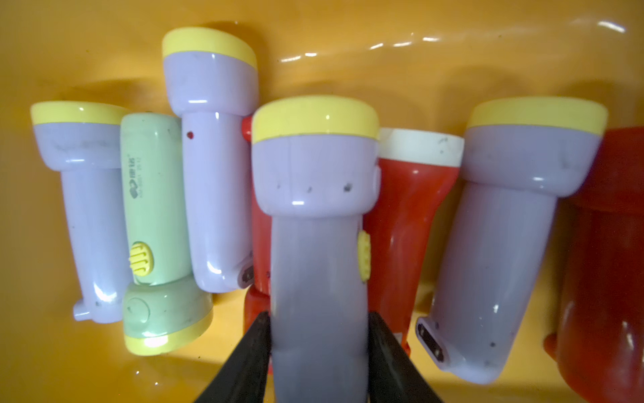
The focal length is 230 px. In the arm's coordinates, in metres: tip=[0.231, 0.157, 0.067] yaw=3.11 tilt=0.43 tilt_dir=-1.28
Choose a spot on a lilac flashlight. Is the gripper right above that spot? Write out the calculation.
Lilac flashlight: pixel (315, 167)
Going straight down, the gripper lands at: (319, 329)
Error right in the image ~ 0.001 m
Error up in the image ~ 0.061 m
Image right, in the arm's axes = (cos(yaw), sin(yaw)) = (cos(3.11), sin(3.11)) = (-1.000, 0.032)
Image up, in the arm's axes = (-sin(yaw), cos(yaw)) = (-0.032, -1.000)
Move = error right * image right + error up * image up = 0.001 * (-1.000, 0.032) + 0.061 * (-0.032, -1.000) = (-0.003, -0.061) m
New position = tip + move = (0.231, 0.157) + (-0.003, -0.061) = (0.228, 0.096) m
Distance to move = sqrt((-0.003)**2 + (-0.061)**2) = 0.061 m
Lined up (within 0.02 m)? 0.061 >= 0.02, so no
